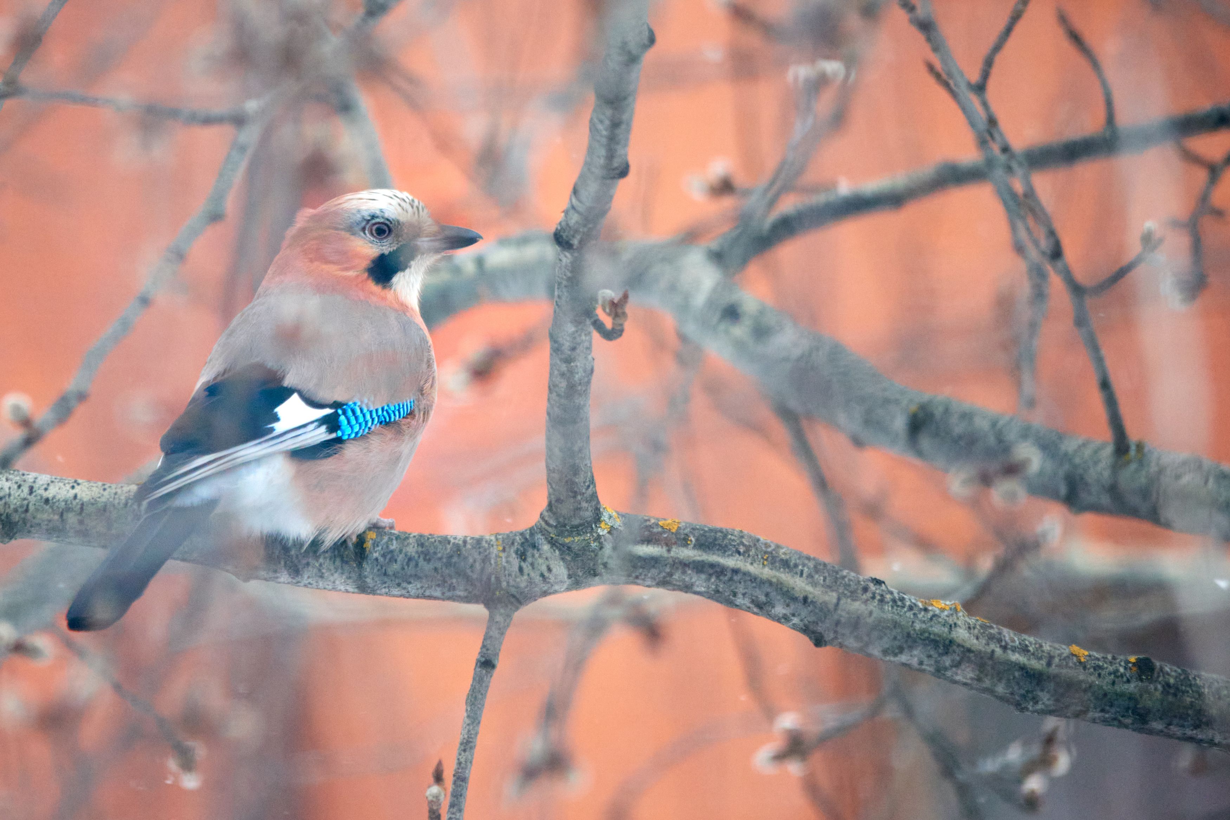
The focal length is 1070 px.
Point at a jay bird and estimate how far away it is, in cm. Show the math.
Position in the image: (297, 397)
Edges: (105, 626), (429, 217)
Apparent size = √((429 - 105)² + (626 - 217)²) = 522 px
True size ≈ 26.5 cm
Depth = focal length × true size / apparent size = 1070 × 26.5 / 522 = 54.3 cm
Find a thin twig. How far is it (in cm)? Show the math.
Position in the image: (791, 156)
Edges: (727, 272), (840, 63)
Apparent size = √((840 - 727)² + (272 - 63)²) = 238 px
True size ≈ 14.5 cm
Depth = focal length × true size / apparent size = 1070 × 14.5 / 238 = 65.2 cm
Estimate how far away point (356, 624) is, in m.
0.758
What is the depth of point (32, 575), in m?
0.652
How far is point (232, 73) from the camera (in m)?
0.632
